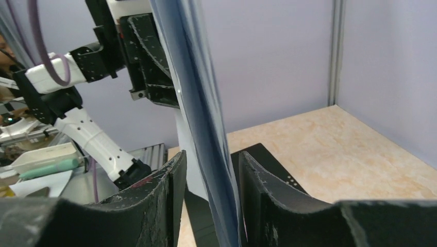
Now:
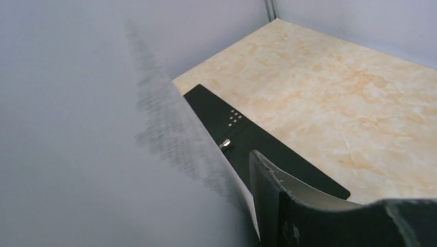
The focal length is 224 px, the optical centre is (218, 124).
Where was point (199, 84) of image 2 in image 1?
[260, 143]
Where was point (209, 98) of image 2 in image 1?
[268, 158]
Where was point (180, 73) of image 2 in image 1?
[241, 126]
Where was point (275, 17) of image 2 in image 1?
[334, 103]
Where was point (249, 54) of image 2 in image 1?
[307, 129]
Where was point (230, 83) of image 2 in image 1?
[288, 151]
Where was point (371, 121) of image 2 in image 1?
hidden
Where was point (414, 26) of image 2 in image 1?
out of view
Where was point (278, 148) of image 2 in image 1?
hidden
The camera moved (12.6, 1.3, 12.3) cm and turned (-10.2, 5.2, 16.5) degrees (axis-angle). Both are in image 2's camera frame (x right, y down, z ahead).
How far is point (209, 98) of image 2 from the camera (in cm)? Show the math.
Match in image 1: (268, 158)
Lens distortion: small
Corrected for the turn = (268, 158) rotated by (10.2, -5.2, -16.5) degrees = (249, 106)
Parallax in x = 249 - 209 = 40 px
Pixels from centre = 249 - 218 = 31 px
Depth = (focal length · move right - pixels from centre · move ahead) / parallax = (224 · 12.6 - 31 · 12.3) / 40 = (2822.4 - 381.3) / 40 = 2441.1 / 40 = 61.0 cm
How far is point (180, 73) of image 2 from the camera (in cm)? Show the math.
Match in image 1: (241, 126)
Lens distortion: small
Corrected for the turn = (241, 126) rotated by (10.2, -5.2, -16.5) degrees = (215, 83)
Parallax in x = 215 - 180 = 35 px
Pixels from centre = 215 - 218 = -3 px
Depth = (focal length · move right - pixels from centre · move ahead) / parallax = (224 · 12.6 - (-3) · 12.3) / 35 = (2822.4 - (-36.9)) / 35 = 2859.3 / 35 = 81.7 cm
